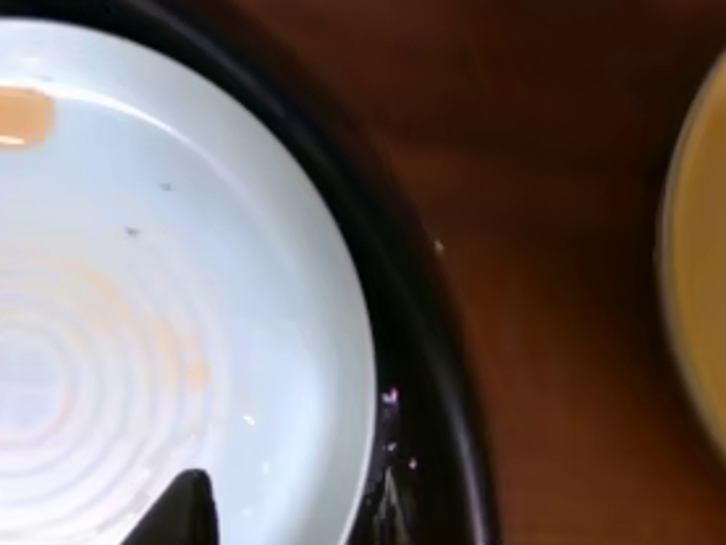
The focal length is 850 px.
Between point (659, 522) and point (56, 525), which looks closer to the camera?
point (56, 525)

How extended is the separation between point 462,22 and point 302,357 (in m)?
0.110

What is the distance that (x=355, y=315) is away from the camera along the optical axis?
22.2 cm

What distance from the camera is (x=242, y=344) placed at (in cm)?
22.6

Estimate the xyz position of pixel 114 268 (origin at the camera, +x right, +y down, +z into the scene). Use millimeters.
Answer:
(-66, -1, 221)

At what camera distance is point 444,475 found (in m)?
0.228

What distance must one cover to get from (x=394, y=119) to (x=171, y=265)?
0.252 ft

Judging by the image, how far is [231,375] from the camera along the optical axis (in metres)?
0.225

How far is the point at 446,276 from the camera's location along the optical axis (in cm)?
24.5

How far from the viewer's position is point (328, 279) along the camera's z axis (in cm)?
22.2

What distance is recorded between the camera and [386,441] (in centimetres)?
23.3

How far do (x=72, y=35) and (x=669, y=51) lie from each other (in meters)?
0.175

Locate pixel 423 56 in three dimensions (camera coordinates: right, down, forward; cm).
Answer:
(1.7, -6.3, 24.9)

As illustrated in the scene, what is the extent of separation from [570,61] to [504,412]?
0.105 meters

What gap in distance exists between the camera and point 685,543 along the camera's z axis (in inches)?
9.93

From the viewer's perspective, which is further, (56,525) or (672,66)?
(672,66)

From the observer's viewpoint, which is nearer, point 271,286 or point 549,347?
point 271,286

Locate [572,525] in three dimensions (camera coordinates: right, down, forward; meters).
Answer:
(0.058, 0.070, 0.247)

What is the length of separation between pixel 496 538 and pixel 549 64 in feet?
0.444

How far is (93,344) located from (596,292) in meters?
0.143

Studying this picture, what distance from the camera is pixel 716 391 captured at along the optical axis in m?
0.239
